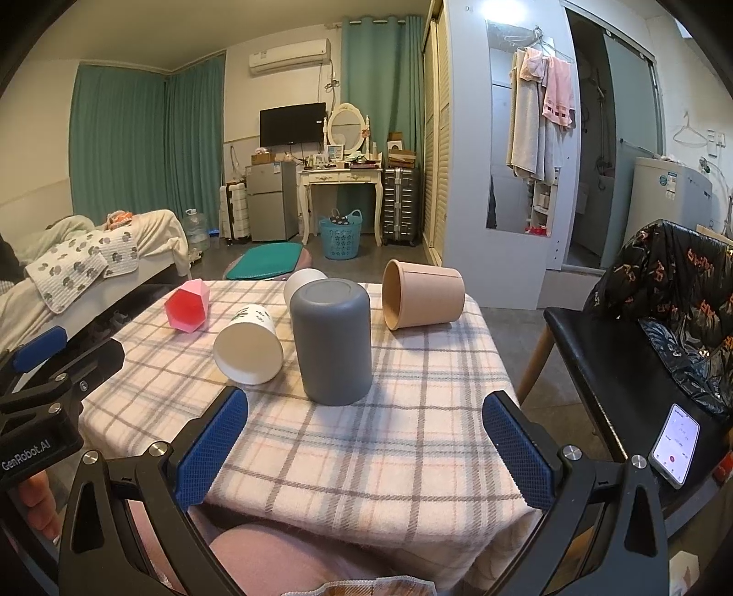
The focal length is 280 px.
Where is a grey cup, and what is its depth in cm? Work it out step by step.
Position in the image: (331, 342)
Edge pixels: (294, 343), (370, 327)
Size in pixels = sqrt((370 - 294)^2 + (343 - 327)^2) = 78 px
Real size: about 6.5 cm
Distance = focal length * real size / size in pixels = 280 * 6.5 / 78 = 23.3 cm
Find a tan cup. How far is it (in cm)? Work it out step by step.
Position in the image: (424, 295)
Edge pixels: (423, 264), (423, 326)
Size in pixels = 326 - 264 = 62 px
Real size: about 7.5 cm
Distance = focal length * real size / size in pixels = 280 * 7.5 / 62 = 33.9 cm
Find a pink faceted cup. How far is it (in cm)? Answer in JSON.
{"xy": [189, 306], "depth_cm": 34.7}
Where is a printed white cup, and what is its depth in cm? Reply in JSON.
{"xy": [250, 349], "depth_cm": 26.2}
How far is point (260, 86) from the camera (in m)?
2.221
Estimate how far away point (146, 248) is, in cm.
122.5
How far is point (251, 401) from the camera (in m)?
0.252
